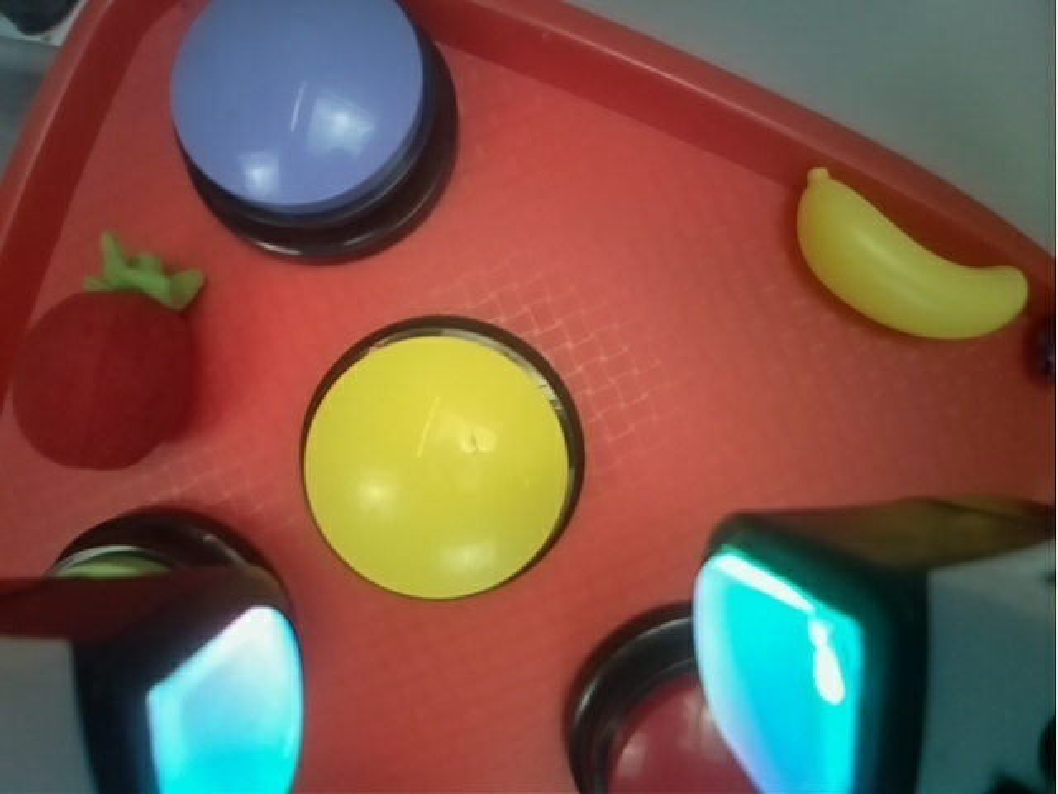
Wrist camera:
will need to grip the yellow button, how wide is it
About 69 mm
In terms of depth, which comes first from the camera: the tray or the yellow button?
The yellow button
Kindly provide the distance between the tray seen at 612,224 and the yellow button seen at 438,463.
About 98 mm
